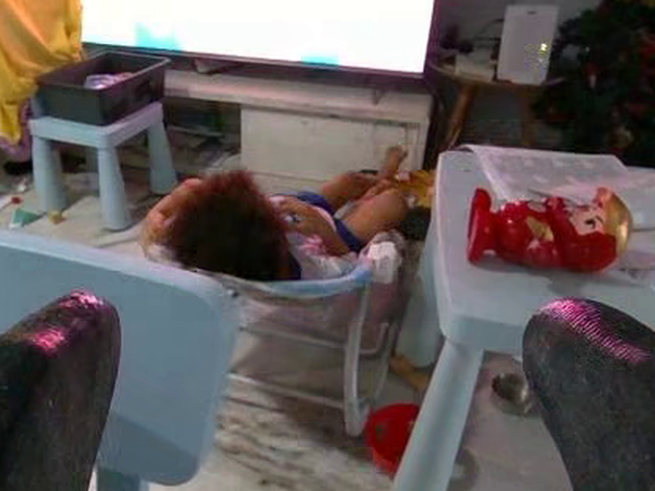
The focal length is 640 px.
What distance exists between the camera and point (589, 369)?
0.286 feet

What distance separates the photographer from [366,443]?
3.687 feet

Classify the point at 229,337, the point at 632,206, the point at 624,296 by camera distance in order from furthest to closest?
the point at 632,206 > the point at 624,296 > the point at 229,337

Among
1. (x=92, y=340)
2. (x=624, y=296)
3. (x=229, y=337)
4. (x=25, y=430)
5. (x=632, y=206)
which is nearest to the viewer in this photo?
(x=25, y=430)

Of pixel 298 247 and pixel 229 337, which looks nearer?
pixel 229 337

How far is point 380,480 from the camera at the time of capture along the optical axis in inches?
41.94

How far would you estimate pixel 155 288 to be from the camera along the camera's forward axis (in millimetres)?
446

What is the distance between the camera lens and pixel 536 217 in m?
0.791

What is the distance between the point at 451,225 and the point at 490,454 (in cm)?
46.4

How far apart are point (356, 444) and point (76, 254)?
78.8 centimetres

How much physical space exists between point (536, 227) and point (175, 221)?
48.6cm

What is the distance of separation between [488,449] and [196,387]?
822 millimetres

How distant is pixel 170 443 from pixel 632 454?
45.4 cm

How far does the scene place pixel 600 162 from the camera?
113.1 cm

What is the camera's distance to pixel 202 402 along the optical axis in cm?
46.4

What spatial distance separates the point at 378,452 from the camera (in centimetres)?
105.4

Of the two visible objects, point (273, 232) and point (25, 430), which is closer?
point (25, 430)

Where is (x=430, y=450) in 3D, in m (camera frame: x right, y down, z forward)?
(0.136, 0.274, 0.848)

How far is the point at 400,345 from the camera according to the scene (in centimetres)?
131.8

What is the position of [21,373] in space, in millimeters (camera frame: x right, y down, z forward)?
(-34, 14, 67)

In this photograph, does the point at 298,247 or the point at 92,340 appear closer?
the point at 92,340

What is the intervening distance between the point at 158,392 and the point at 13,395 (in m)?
0.429

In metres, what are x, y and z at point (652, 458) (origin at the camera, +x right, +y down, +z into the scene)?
(0.036, 0.024, 0.073)
